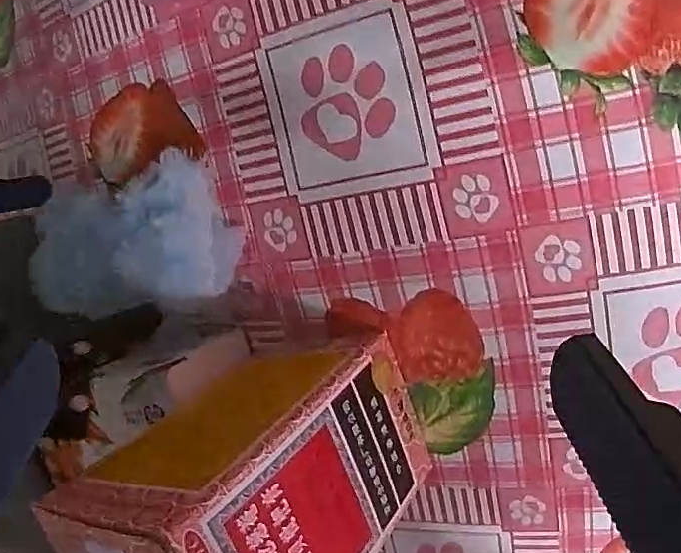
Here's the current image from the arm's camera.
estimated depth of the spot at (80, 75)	12 inches
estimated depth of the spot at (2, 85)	14 inches
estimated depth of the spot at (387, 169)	10 inches
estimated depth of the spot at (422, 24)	9 inches
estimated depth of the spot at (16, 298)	14 inches
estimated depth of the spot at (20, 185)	11 inches
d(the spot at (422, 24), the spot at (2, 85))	11 inches
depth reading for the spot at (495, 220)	9 inches
